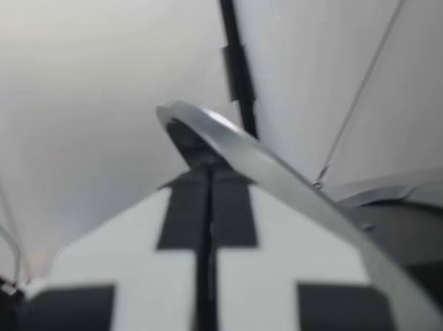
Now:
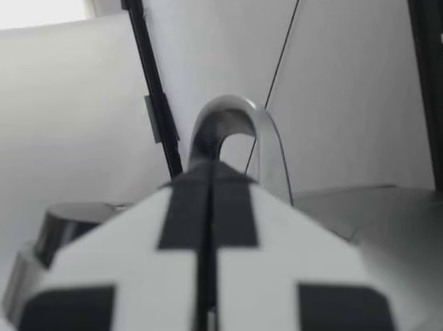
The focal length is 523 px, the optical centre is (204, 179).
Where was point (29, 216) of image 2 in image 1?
[91, 174]
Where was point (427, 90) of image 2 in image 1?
out of view
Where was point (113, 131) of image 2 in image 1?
[184, 86]
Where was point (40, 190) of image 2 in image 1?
[104, 147]
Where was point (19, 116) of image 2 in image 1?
[84, 67]
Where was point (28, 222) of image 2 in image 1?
[90, 181]
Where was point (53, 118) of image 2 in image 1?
[120, 70]
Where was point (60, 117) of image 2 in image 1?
[127, 69]
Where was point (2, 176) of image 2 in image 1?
[64, 131]
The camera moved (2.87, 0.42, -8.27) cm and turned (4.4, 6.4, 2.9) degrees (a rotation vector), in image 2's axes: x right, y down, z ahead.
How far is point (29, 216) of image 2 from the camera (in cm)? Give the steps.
Same point in image 1: (91, 174)
Lens distortion: small
Without the rotation = (91, 174) rotated by (-4.4, -6.4, -2.9) degrees = (29, 222)
Shift in y = 222 - 216 = 6 px, too small to triangulate
Depth by eye ≈ 94.6 cm
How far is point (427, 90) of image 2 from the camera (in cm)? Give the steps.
Same point in image 1: out of view, so can't triangulate
Depth by eye ≈ 36.6 cm
